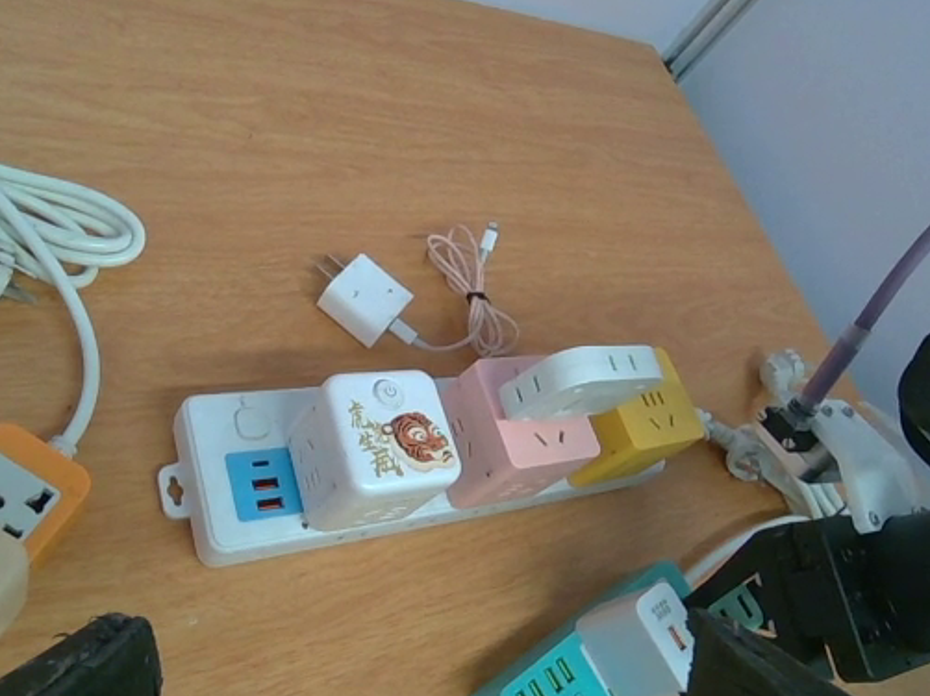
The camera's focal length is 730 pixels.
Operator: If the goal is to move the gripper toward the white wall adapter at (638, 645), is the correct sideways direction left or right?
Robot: right
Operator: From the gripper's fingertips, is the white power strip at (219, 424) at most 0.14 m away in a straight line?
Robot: No
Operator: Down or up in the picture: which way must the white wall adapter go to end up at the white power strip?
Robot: up
